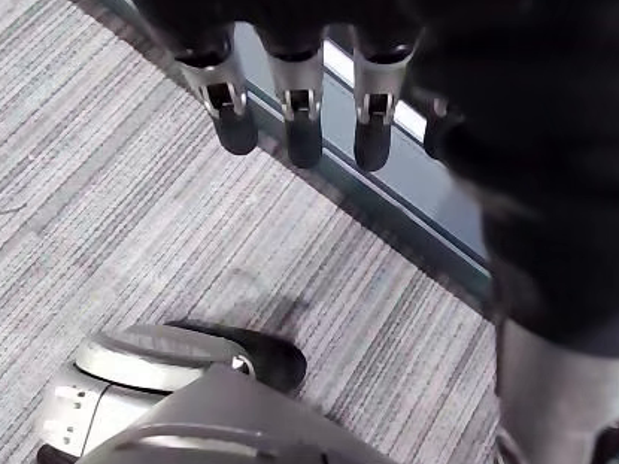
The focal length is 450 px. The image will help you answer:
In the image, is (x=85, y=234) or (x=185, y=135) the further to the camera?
(x=185, y=135)

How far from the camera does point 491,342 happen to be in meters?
0.59

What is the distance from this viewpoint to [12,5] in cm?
62.6

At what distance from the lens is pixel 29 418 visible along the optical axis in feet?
1.66

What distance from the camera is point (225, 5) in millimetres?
89

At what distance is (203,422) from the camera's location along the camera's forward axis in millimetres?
161

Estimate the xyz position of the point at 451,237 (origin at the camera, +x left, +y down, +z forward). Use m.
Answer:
(-0.156, 0.006, 0.482)

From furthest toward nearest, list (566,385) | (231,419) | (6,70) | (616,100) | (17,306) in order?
(6,70) > (17,306) > (231,419) > (566,385) > (616,100)

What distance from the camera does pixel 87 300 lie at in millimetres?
544

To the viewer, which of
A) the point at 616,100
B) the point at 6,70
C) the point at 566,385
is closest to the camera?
the point at 616,100

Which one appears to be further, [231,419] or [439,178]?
[439,178]

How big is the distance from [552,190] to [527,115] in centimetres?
1.1

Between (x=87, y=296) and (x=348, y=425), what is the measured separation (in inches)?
13.53

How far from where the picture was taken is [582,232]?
0.06 meters

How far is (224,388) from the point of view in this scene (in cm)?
22.1

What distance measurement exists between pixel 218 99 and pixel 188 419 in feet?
0.37

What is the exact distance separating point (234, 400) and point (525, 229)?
164mm

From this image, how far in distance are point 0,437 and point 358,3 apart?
1.944ft

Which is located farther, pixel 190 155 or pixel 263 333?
pixel 190 155

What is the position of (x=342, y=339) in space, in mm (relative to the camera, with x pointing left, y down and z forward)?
(-42, 138, 568)

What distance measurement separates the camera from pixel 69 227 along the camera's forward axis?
56.3 centimetres

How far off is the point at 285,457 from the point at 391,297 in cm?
47.5

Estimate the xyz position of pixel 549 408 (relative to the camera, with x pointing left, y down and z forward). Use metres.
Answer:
(-0.045, 0.033, 0.079)
